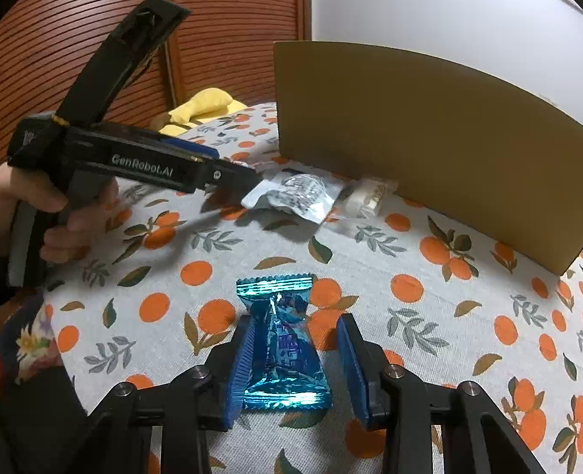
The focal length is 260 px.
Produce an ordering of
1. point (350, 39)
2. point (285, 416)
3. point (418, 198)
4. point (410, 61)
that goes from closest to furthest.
point (285, 416), point (410, 61), point (418, 198), point (350, 39)

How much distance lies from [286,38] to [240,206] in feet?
3.804

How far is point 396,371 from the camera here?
7.1 centimetres

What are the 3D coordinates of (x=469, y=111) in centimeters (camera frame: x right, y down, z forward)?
(11.8, -8.7, 13.0)

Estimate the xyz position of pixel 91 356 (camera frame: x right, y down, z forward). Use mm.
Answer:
(-118, 66, 107)

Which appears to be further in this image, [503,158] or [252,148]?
[252,148]

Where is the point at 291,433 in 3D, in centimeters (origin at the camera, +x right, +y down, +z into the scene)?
(0.0, 8.1, 8.6)

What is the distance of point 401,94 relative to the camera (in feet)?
0.508

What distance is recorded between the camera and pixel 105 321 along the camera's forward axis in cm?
12.6

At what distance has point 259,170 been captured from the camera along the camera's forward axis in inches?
9.73

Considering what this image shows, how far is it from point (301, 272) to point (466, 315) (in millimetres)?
104

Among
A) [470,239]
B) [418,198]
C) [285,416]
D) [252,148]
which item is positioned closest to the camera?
[285,416]

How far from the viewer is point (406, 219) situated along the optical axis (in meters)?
0.188

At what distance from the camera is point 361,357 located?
0.083m

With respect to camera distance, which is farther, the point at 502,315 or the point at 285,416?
the point at 502,315

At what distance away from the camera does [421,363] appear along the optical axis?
0.106 m

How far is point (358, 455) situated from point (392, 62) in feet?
0.740

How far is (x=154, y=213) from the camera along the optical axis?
0.204 metres

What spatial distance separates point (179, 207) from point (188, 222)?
0.026 metres

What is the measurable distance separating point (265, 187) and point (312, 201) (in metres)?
0.038

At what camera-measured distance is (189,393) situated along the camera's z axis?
62 millimetres

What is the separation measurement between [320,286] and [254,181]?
94 millimetres

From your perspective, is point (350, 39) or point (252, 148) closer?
point (252, 148)
